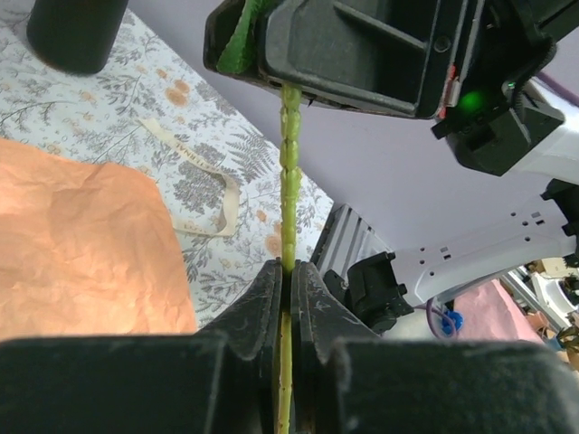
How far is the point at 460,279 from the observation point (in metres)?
0.462

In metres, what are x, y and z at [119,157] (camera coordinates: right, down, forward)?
(-0.222, -0.077, 0.512)

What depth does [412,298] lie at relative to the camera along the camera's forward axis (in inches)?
18.72

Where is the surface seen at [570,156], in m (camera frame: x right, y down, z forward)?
(0.223, -0.048, 0.301)

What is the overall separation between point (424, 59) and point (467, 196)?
670 millimetres

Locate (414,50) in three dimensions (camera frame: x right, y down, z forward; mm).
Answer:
(45, -60, 138)

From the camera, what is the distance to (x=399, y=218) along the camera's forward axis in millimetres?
809

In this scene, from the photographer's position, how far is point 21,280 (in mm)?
343

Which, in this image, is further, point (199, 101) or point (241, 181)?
point (199, 101)

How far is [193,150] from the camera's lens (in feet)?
2.010

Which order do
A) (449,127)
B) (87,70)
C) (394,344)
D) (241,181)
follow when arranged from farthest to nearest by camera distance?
(241,181)
(87,70)
(449,127)
(394,344)

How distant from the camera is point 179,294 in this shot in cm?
41.3

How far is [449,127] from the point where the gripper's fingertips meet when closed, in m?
0.170

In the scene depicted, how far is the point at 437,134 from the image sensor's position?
0.894ft

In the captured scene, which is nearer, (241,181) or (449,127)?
(449,127)

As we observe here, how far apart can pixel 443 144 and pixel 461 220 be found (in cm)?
16.8

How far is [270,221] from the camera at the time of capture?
2.096 ft

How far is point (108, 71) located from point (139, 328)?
411 millimetres

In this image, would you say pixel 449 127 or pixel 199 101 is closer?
pixel 449 127

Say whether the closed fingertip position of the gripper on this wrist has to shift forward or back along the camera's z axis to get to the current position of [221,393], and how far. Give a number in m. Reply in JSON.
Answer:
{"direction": "back", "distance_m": 0.114}

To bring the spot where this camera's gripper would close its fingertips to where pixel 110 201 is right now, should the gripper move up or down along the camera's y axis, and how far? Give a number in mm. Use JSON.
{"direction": "up", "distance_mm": 38}

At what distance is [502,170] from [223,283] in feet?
1.157

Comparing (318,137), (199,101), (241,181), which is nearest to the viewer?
(241,181)

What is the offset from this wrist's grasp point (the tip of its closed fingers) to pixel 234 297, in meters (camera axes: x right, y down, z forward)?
(-0.071, 0.084, 0.353)

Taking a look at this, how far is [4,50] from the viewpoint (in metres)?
0.492

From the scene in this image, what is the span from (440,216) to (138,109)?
0.587 meters

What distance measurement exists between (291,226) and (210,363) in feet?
0.318
